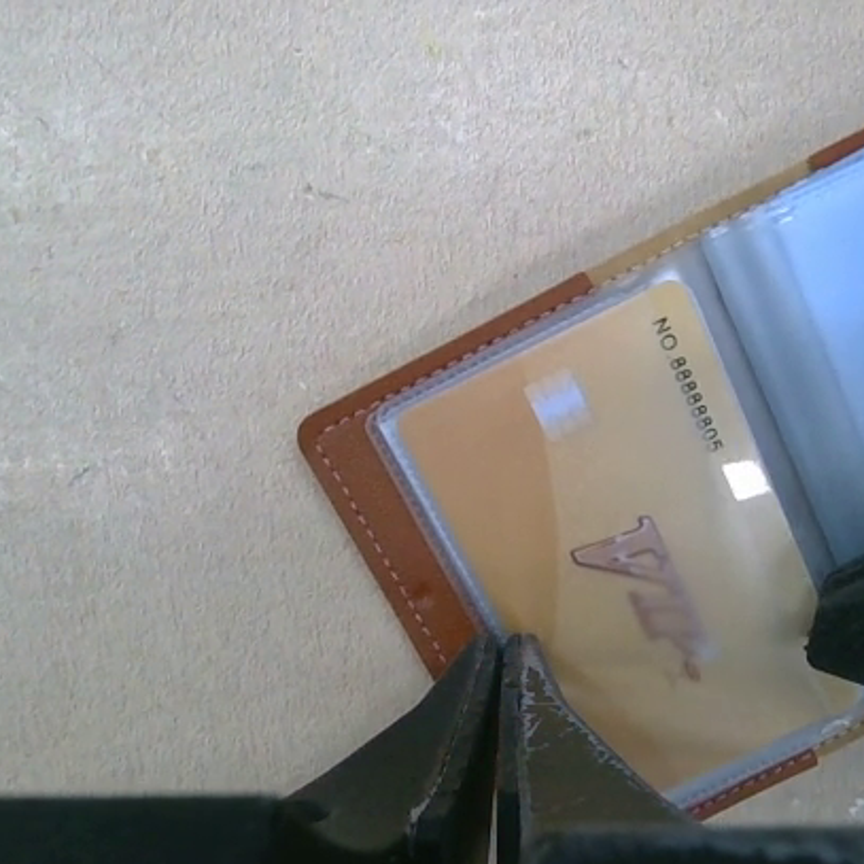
Input: Compute the real length of the pocketed golden credit card.
[1] 3.2 centimetres
[2] 1.9 centimetres
[3] 8.9 centimetres
[4] 5.3 centimetres
Output: 3
Input: Compared to 4 centimetres, is the pocketed golden credit card wider?
[1] No
[2] Yes
Output: 2
Input: What distance is the pocketed golden credit card from the camera at?
[1] 7.4 centimetres
[2] 3.7 centimetres
[3] 15.0 centimetres
[4] 30.2 centimetres
Output: 3
